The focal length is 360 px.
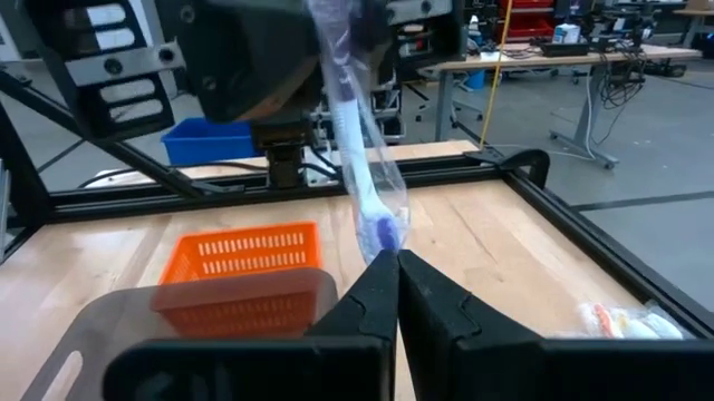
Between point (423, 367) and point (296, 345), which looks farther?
point (423, 367)

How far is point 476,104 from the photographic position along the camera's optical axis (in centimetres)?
371.3

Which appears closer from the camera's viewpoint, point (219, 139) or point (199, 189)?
point (199, 189)

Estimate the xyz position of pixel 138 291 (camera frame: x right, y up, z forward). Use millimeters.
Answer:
(-180, -73, 293)

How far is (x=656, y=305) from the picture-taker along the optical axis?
13.58 inches

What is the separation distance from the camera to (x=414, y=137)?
2.978 metres

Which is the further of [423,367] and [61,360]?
[61,360]

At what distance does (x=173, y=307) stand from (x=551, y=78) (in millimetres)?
5592

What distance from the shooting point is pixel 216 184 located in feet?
1.938

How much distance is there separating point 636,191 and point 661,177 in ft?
1.087

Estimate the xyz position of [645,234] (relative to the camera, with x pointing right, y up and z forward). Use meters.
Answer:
(1.475, -0.168, 1.839)

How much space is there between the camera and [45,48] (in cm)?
13.4

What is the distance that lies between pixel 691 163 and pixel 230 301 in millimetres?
3350

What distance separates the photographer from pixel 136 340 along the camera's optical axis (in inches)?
12.07

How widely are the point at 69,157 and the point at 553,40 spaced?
3.628 meters

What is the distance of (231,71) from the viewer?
141 millimetres

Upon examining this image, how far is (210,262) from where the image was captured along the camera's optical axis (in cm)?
40.9
